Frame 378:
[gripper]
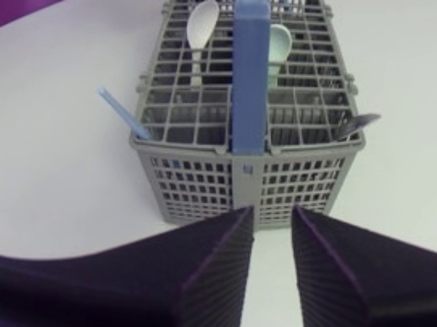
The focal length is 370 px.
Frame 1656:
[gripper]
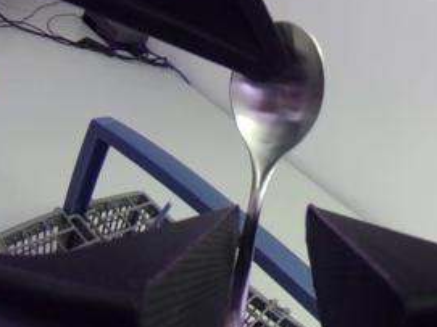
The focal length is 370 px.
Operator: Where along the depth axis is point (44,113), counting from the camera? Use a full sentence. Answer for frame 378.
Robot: From where the picture was taken, point (44,113) is about 40.8 centimetres away.
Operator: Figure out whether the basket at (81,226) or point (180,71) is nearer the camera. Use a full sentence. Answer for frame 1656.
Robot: Between point (180,71) and the basket at (81,226), the one more in the foreground is the basket at (81,226).
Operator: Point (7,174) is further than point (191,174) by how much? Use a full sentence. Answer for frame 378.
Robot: The extra depth of point (7,174) over point (191,174) is 11.2 centimetres.
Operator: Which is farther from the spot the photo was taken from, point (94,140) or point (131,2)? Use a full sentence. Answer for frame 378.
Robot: Comparing point (131,2) and point (94,140), the more distant object is point (131,2).
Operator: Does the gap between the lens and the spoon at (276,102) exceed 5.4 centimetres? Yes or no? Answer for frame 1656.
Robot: yes
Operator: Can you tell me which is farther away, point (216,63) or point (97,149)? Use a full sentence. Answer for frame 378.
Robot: Comparing point (216,63) with point (97,149), the object at greater depth is point (97,149).
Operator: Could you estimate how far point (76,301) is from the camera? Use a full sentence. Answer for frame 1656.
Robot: In camera coordinates, point (76,301) has a depth of 4.6 centimetres.
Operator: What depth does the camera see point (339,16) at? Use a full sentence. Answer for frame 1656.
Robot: The photo places point (339,16) at a depth of 69.8 centimetres.
